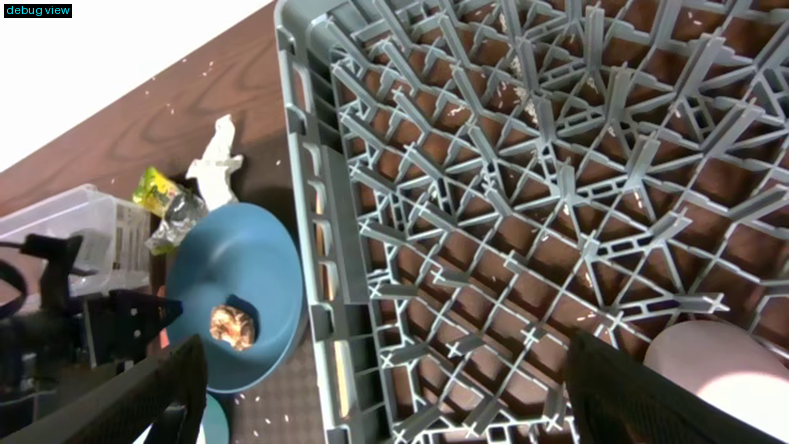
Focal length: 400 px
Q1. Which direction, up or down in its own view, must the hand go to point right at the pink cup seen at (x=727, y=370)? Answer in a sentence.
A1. I'd say down.

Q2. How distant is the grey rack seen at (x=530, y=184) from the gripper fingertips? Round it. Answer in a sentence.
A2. I'd put it at 30 cm.

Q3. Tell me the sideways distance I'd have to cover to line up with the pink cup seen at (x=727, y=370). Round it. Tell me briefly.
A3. 18 cm right, roughly.

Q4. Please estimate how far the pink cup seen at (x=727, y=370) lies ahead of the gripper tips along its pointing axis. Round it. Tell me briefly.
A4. About 9 cm.

